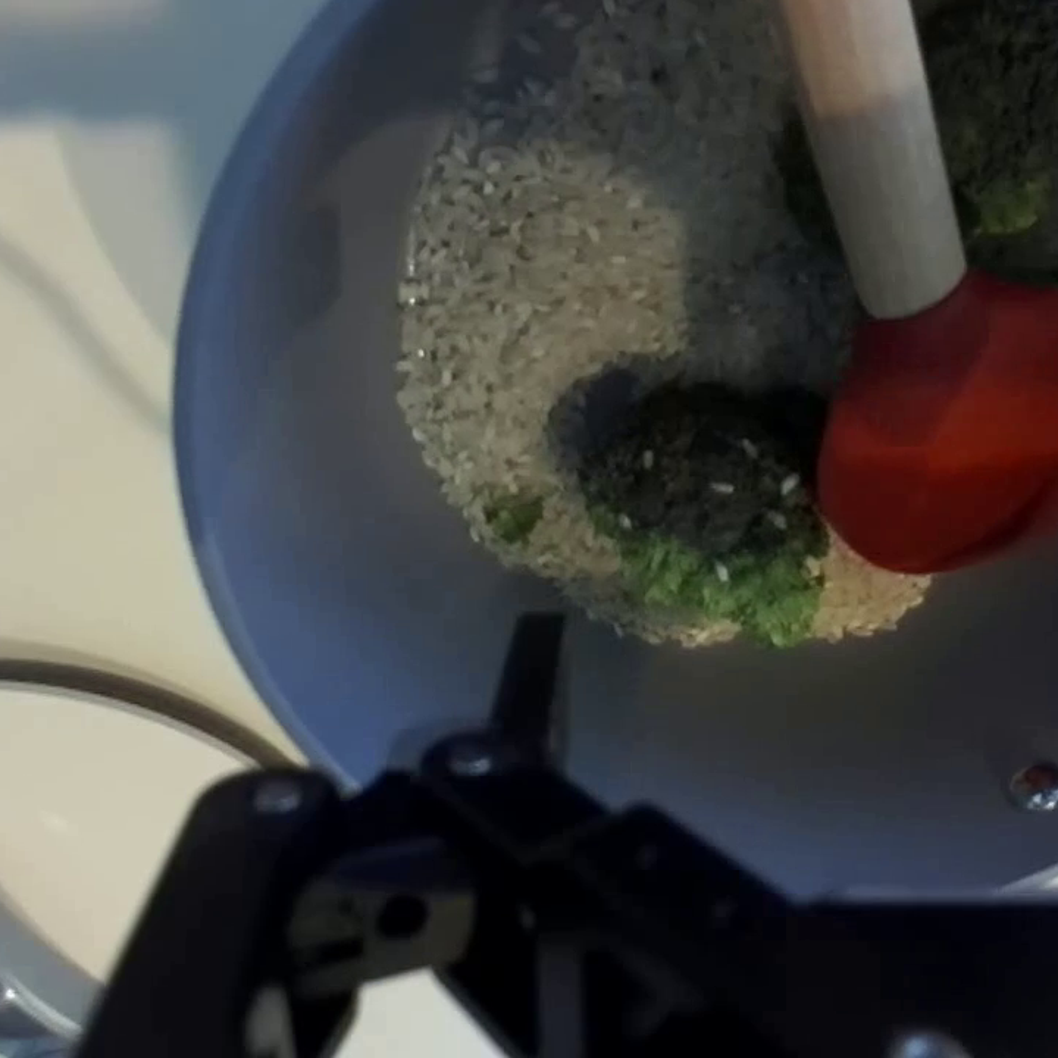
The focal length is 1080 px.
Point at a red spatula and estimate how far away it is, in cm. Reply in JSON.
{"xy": [961, 445], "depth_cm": 21.2}
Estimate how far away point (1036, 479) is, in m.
0.231
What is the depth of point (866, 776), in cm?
26.0
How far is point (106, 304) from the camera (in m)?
0.255
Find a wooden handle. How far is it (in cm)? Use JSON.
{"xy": [857, 56], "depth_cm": 16.2}
